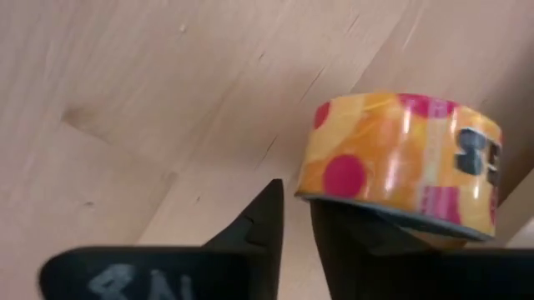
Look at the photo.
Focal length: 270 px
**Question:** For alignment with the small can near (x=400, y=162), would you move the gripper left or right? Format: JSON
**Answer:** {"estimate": "right"}

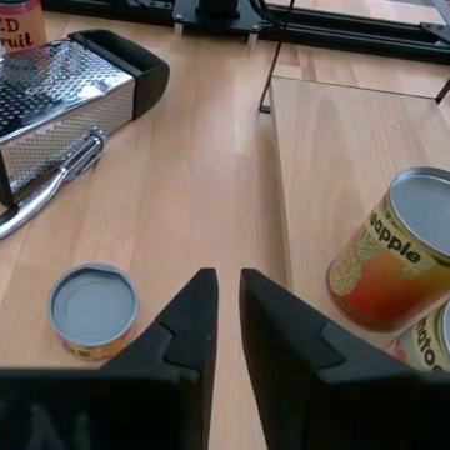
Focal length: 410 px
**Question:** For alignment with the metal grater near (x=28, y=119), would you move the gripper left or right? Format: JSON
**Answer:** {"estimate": "left"}

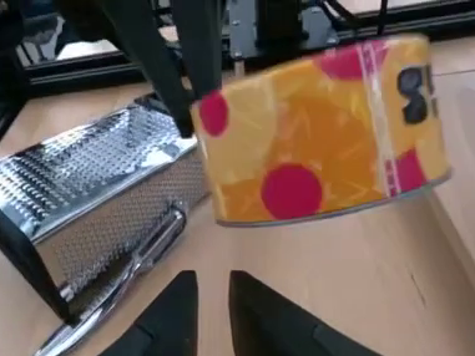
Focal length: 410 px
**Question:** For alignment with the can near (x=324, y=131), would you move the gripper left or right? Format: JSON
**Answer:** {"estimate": "right"}

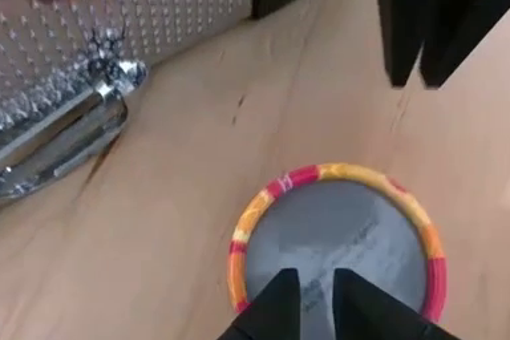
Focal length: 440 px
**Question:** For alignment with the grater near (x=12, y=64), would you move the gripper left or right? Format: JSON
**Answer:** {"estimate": "left"}

